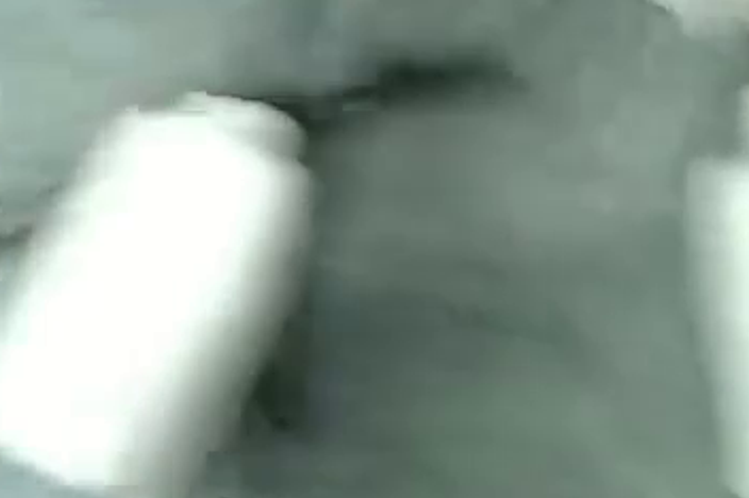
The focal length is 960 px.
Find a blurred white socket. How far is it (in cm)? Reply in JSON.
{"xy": [141, 299], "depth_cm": 11.8}
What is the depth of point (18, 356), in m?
0.118
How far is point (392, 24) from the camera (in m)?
0.146
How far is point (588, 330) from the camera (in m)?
0.146
